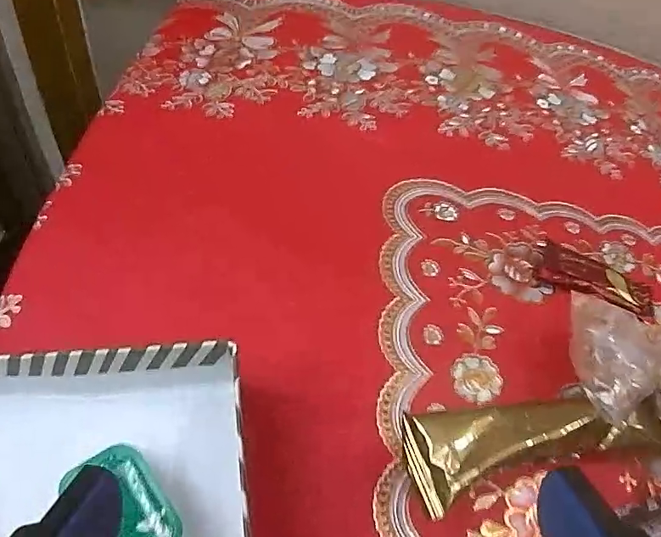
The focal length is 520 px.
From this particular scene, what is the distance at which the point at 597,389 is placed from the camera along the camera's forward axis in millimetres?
216

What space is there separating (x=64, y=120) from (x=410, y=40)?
449mm

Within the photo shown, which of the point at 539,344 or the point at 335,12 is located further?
the point at 335,12

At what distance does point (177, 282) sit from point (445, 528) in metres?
0.186

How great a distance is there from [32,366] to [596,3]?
639 mm

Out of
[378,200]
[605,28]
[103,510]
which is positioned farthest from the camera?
[605,28]

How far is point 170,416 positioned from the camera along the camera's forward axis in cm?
22.5

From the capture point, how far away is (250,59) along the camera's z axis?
1.344ft

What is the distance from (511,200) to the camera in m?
0.338

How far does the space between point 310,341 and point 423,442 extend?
0.084 m

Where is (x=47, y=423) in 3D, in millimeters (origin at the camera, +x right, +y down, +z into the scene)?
(-136, 71, 215)

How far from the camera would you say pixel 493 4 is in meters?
0.524

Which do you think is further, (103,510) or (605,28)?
(605,28)

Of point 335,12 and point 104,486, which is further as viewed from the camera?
point 335,12

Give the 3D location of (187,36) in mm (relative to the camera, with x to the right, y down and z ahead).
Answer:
(-129, -215, 431)

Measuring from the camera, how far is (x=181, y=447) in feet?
0.713

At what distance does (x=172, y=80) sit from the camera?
0.386 metres

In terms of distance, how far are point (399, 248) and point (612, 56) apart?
0.433 m

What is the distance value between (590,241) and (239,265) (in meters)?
0.232

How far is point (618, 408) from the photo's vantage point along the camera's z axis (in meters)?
0.211

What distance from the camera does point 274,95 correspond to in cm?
38.1

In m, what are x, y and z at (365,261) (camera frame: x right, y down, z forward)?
(0.020, -0.004, 0.294)

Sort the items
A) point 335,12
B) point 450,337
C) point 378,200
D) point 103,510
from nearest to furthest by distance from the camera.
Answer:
1. point 103,510
2. point 450,337
3. point 378,200
4. point 335,12
